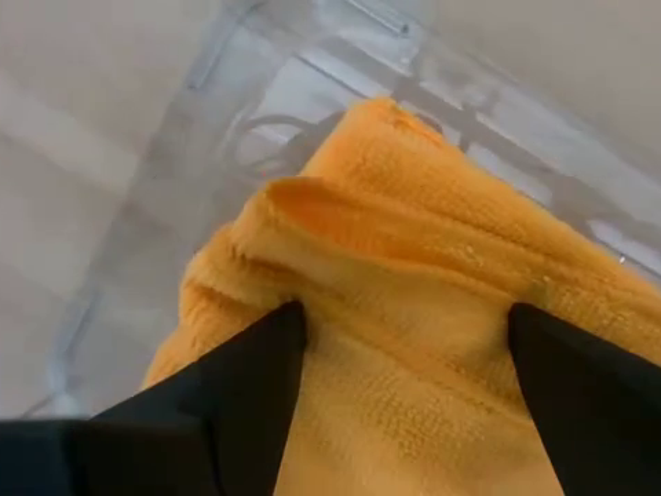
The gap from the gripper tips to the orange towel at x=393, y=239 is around 0.02 meters.
